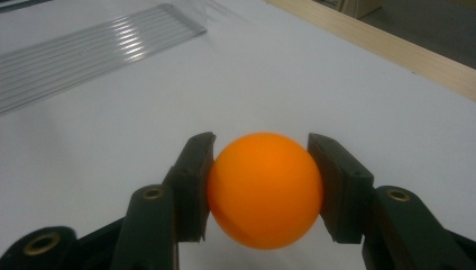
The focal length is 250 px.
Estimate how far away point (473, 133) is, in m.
0.192
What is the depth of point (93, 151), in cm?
17.7
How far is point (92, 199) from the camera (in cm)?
15.5
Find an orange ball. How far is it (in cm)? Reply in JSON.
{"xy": [265, 182], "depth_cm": 6.3}
